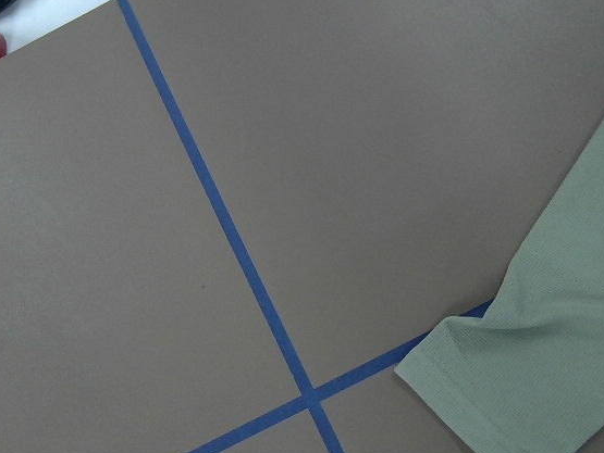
how far away is the spot at x=169, y=82 from the spot at x=368, y=335
Give it in mm. Roughly is fine. 275
For the log: distance between the spot at x=65, y=251 and the spot at x=245, y=21, in mm? Roughly is fine. 254
distance camera the spot at x=190, y=238
Give it in mm. Roughly is fine. 410
How far does the spot at x=570, y=123 lie from the point of view of this shot, in mm? Roughly is fine. 401
Is the spot at x=65, y=251 more distant from the camera than 200 mm? Yes.
